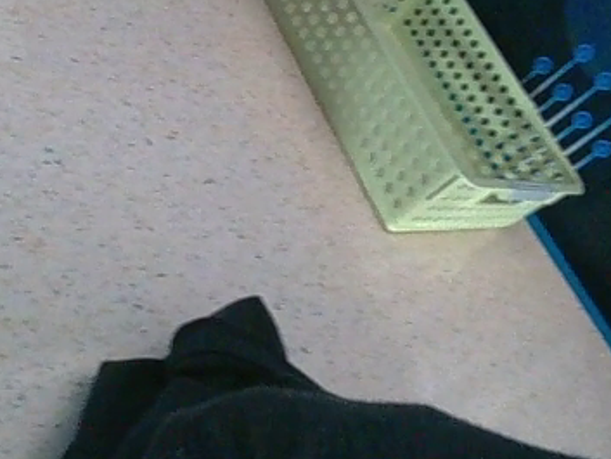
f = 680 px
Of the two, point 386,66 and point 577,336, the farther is point 577,336.
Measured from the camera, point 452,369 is 50 cm away.
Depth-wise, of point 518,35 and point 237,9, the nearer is point 237,9.
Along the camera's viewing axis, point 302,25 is 60 cm out.
